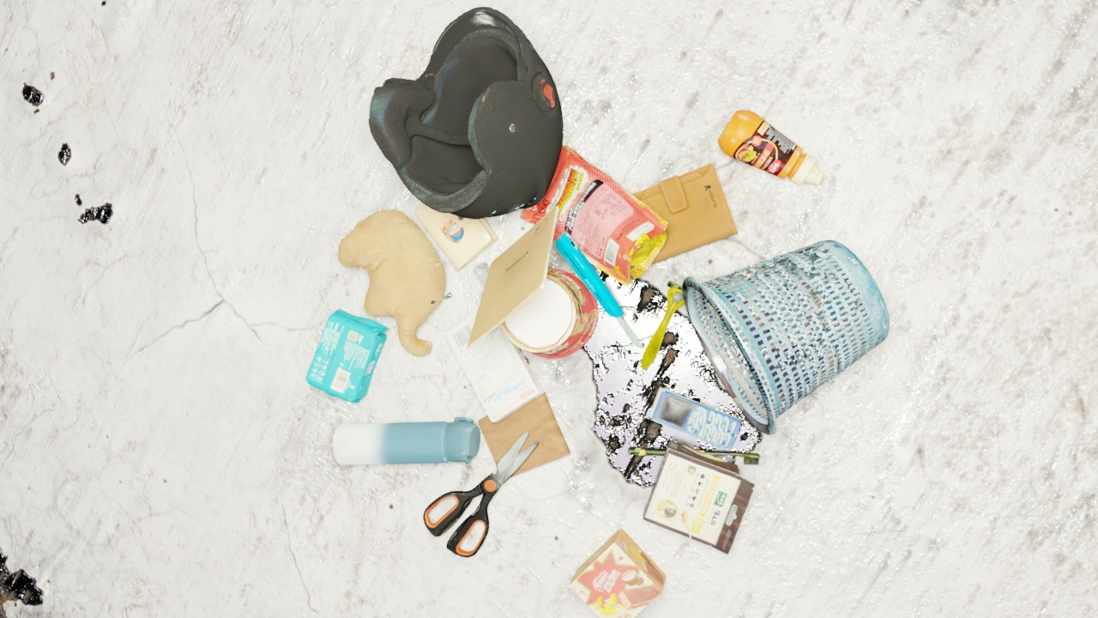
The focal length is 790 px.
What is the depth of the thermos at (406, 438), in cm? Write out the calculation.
Opposite edges: (331, 443), (481, 440)
Real size across the line of sight ≈ 22.6 cm
Apparent size = √((481 - 331)² + (443 - 440)²) = 150 px
Depth = focal length · real size / apparent size = 790 · 22.6 / 150 = 119.0 cm
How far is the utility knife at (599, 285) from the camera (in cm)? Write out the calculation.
Opposite edges: (558, 236), (643, 346)
Real size across the line of sight ≈ 19.8 cm
Apparent size = √((643 - 558)² + (346 - 236)²) = 139 px
Depth = focal length · real size / apparent size = 790 · 19.8 / 139 = 112.5 cm
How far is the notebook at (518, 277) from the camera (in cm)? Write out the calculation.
Opposite edges: (555, 207), (469, 346)
Real size across the line of sight ≈ 22.3 cm
Apparent size = √((555 - 469)² + (346 - 207)²) = 163 px
Depth = focal length · real size / apparent size = 790 · 22.3 / 163 = 108.1 cm
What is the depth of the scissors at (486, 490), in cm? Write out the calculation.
Opposite edges: (538, 441), (447, 546)
Real size across the line of sight ≈ 20.8 cm
Apparent size = √((538 - 447)² + (546 - 441)²) = 139 px
Depth = focal length · real size / apparent size = 790 · 20.8 / 139 = 118.2 cm
